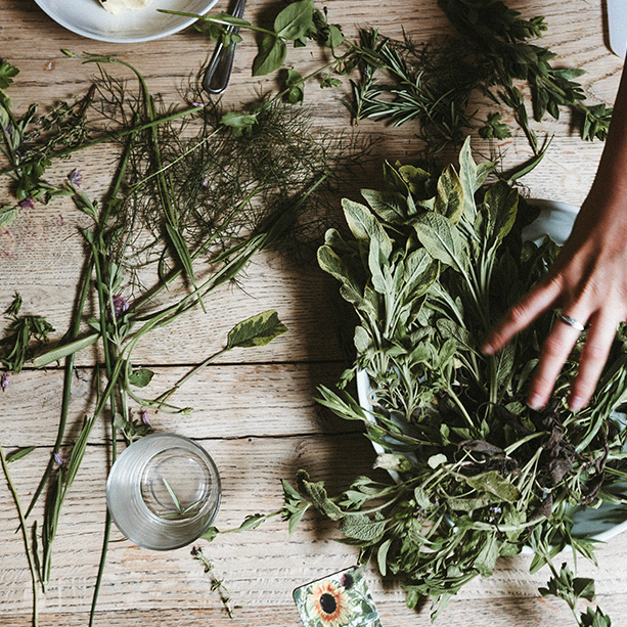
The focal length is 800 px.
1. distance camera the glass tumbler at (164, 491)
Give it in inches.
about 23.6in
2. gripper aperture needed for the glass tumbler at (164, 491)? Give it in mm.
about 85mm
